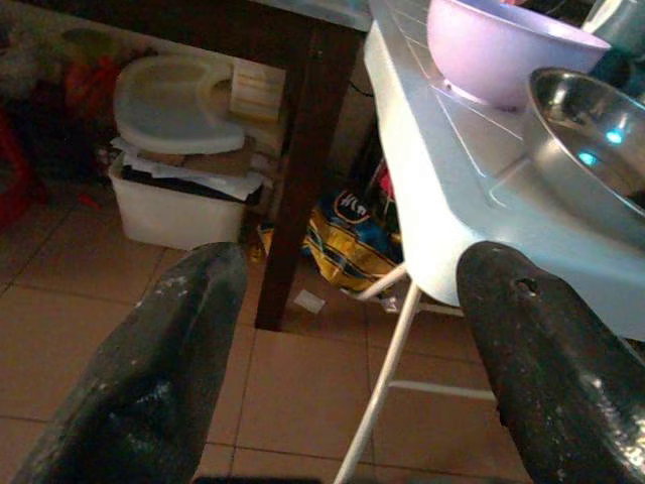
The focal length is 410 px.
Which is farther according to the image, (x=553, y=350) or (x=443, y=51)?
(x=443, y=51)

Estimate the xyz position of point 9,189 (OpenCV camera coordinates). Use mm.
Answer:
(-661, -111, 850)

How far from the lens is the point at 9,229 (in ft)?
3.022

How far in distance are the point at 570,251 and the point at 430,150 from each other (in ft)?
0.308

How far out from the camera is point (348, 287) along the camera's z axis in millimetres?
920

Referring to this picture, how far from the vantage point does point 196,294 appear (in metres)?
0.070

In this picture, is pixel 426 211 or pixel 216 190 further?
pixel 216 190

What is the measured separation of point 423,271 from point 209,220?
0.774m

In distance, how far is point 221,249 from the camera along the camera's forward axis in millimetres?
90

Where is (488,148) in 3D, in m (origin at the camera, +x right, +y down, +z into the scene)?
(0.104, -0.060, 0.262)

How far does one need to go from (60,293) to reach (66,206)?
27.0 cm

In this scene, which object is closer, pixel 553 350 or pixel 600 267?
pixel 553 350

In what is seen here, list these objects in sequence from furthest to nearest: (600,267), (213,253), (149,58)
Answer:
(149,58)
(600,267)
(213,253)

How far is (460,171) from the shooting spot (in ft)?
0.751

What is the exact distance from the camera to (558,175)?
20.6 cm

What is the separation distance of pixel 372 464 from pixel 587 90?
0.725m

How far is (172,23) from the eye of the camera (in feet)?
1.611

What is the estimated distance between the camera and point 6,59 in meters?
0.909

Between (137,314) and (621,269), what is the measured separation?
20.9cm

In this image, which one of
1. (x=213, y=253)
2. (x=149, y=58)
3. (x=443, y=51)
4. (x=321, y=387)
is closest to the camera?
(x=213, y=253)

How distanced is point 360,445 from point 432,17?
65.5cm

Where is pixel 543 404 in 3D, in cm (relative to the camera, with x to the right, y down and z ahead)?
(3.5, 2.6, 6.5)

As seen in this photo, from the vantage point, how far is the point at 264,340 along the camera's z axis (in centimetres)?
89.0
